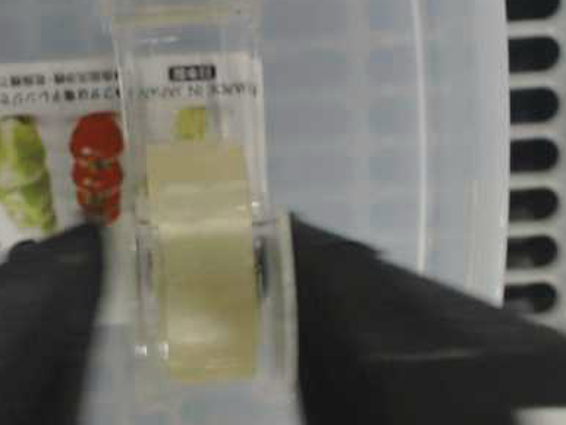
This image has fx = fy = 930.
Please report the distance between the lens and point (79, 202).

7.2 in

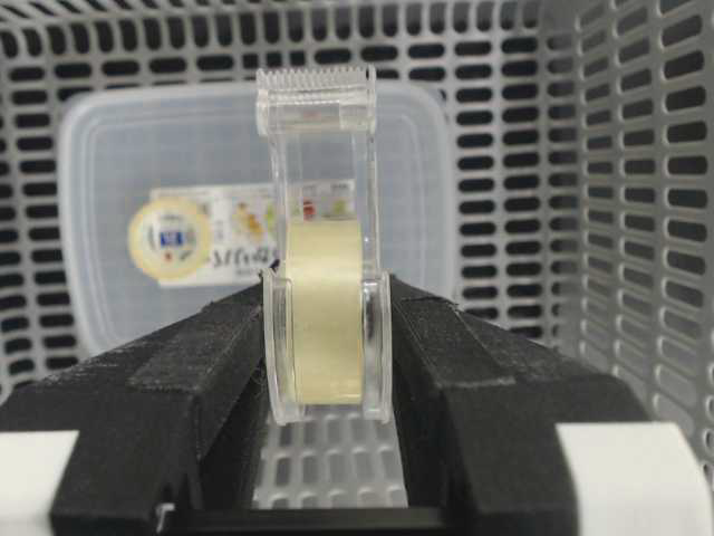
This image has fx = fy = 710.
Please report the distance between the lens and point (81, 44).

17.7 in

